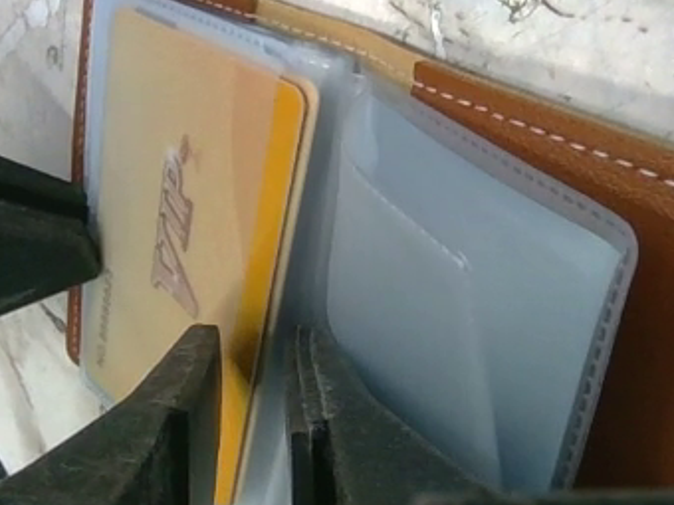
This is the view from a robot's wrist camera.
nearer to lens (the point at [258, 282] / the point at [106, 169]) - the point at [258, 282]
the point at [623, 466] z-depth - 11.1 centimeters
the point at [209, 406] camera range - 11.9 centimeters
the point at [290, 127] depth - 13.3 centimeters
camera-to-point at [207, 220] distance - 15.3 centimeters
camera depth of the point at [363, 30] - 13.4 centimeters
